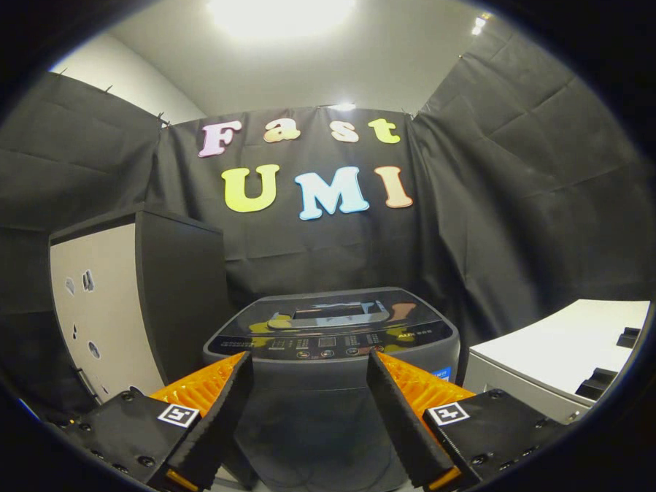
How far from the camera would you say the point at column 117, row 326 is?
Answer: About 0.3 meters.
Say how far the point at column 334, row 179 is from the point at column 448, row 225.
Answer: About 0.6 meters.
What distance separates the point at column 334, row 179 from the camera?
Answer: About 1.2 meters.
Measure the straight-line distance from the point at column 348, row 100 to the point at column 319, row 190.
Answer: About 2.2 meters.
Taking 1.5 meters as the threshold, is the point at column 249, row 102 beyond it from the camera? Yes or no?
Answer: Yes.
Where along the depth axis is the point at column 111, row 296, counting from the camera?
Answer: About 0.3 meters.
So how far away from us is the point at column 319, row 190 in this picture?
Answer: About 1.2 meters.
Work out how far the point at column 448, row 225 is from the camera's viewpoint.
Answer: About 1.1 meters.
